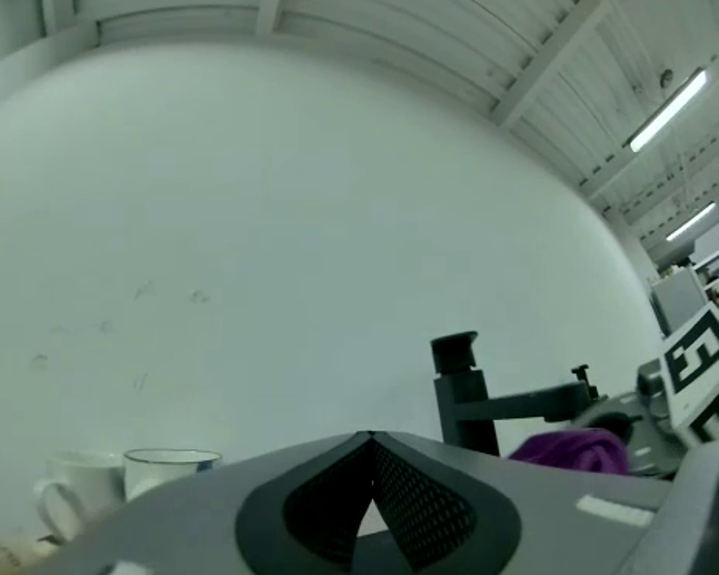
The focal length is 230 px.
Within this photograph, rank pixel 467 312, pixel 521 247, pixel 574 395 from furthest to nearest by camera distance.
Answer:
pixel 521 247 → pixel 467 312 → pixel 574 395

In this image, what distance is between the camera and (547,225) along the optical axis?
75.5cm

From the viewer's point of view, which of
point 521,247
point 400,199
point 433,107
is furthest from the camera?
point 433,107

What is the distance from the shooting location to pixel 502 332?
0.353 meters

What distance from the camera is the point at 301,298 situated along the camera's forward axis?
0.875ft

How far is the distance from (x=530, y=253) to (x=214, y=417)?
0.741 m

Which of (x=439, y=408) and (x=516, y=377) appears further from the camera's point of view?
(x=516, y=377)

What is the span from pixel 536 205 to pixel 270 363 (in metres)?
1.121

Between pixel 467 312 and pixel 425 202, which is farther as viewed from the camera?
pixel 425 202

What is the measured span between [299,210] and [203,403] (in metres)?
0.277

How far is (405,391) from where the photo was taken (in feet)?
0.807

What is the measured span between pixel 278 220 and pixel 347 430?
277mm

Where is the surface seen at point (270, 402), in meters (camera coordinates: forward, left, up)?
(0.198, 0.086, -0.107)

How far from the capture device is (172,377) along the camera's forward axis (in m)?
0.180

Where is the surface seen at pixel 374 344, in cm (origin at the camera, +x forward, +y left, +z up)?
(26.5, -1.7, -6.7)

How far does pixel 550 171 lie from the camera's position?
5.738 ft

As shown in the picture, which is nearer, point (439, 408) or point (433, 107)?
point (439, 408)

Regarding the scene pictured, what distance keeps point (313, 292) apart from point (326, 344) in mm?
66

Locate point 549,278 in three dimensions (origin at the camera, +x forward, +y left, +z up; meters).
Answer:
(0.530, -0.514, 0.040)

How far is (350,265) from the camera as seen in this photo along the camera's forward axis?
31.5 cm

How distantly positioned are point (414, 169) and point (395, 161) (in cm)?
4.9

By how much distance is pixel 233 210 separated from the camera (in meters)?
0.302

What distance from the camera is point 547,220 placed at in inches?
31.13
